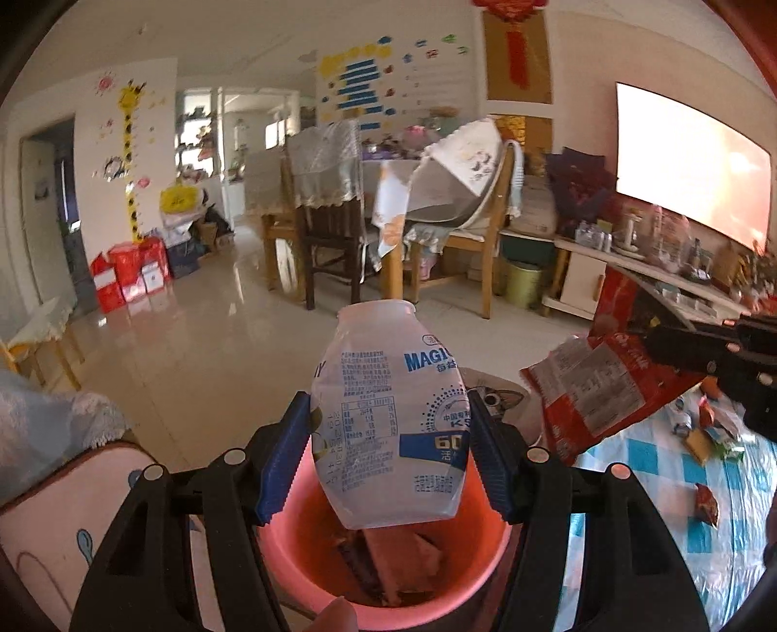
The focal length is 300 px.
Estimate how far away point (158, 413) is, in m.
0.888
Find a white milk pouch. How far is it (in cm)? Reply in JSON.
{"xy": [389, 428], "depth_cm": 9.6}
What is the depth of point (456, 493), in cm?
8.0
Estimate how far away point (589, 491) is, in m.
0.059
